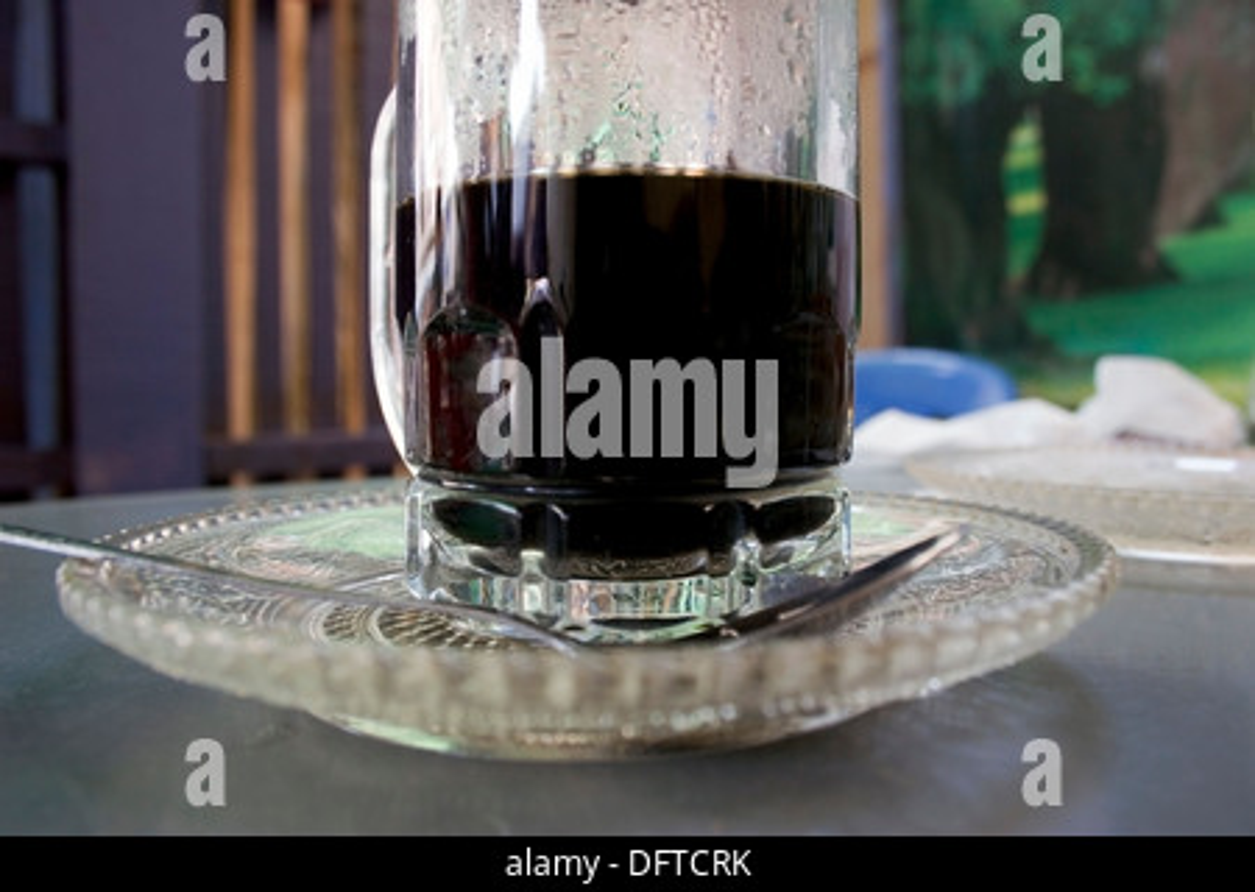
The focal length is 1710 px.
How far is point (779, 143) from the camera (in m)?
0.279
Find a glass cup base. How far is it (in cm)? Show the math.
Pixel: (626, 553)
Edges: (408, 558), (849, 547)
Apparent size = √((849 − 408)² + (558 − 547)²) = 441 px
Real size ≈ 6.9 cm
Depth = focal length × real size / apparent size = 1710 × 6.9 / 441 = 26.8 cm
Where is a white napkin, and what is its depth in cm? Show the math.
Pixel: (1097, 419)
Edges: (854, 439), (1236, 408)
Apparent size = √((1236 − 854)² + (439 − 408)²) = 383 px
Real size ≈ 12.0 cm
Depth = focal length × real size / apparent size = 1710 × 12.0 / 383 = 53.6 cm
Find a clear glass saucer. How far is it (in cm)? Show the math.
Pixel: (561, 689)
Edges: (68, 614), (1089, 614)
Apparent size = 1089 − 68 = 1021 px
Real size ≈ 13.2 cm
Depth = focal length × real size / apparent size = 1710 × 13.2 / 1021 = 22.1 cm
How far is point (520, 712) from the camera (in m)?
0.214
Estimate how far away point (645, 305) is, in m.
0.267
